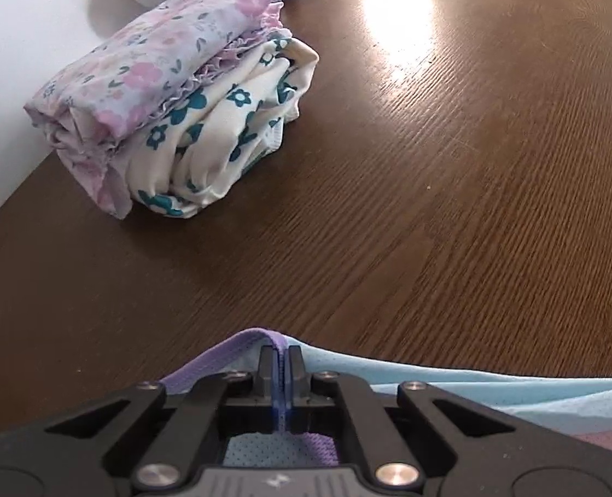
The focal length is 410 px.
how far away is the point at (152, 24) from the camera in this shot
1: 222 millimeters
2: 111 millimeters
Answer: 1
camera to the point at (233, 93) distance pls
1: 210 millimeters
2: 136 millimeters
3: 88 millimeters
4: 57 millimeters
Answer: 1
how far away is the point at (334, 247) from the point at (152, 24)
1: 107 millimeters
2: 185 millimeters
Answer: 2
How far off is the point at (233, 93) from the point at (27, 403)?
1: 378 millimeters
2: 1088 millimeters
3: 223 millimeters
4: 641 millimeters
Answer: 3
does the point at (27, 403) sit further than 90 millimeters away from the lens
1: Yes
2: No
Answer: 1
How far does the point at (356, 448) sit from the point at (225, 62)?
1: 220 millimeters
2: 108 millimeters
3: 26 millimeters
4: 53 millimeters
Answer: 1
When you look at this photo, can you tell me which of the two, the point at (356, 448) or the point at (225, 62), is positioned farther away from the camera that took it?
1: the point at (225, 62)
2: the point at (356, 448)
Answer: 1
